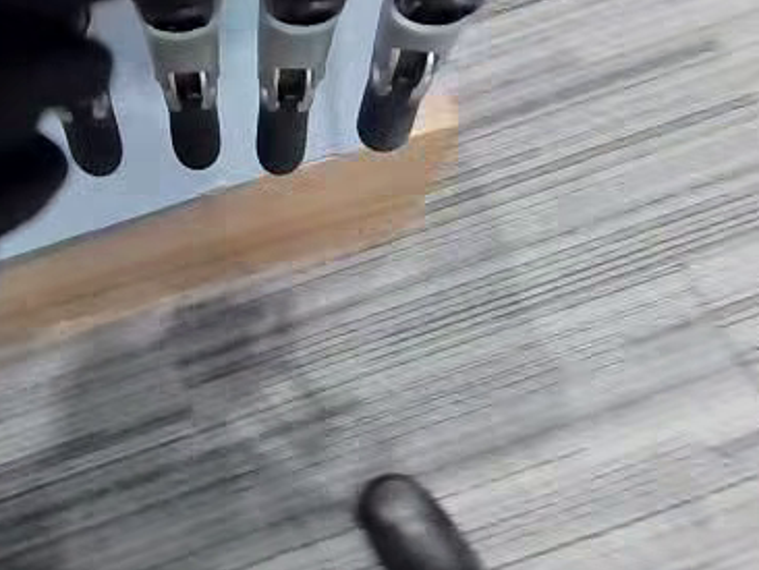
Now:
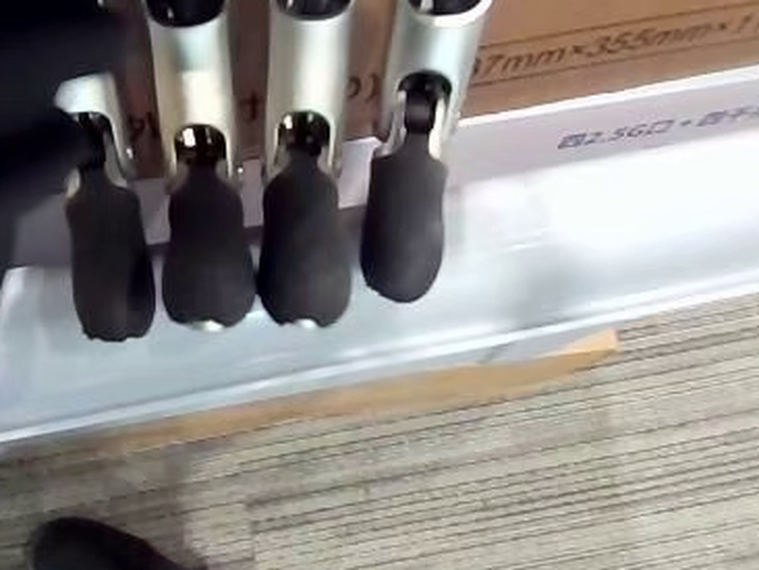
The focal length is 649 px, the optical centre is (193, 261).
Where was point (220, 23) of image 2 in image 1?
moved
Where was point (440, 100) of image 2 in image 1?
moved
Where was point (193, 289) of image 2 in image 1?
moved
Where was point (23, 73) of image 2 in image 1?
on the gripper
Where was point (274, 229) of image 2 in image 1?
moved
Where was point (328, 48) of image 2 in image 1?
moved
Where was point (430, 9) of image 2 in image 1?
on the gripper
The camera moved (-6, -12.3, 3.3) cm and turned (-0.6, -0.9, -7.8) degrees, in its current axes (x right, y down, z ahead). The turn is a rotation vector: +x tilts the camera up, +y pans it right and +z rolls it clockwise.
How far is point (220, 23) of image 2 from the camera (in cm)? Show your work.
In image 1: it moved, so can't triangulate
Depth: about 9.3 cm
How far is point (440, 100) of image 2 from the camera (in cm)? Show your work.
In image 1: it moved, so can't triangulate
Depth: about 10.5 cm
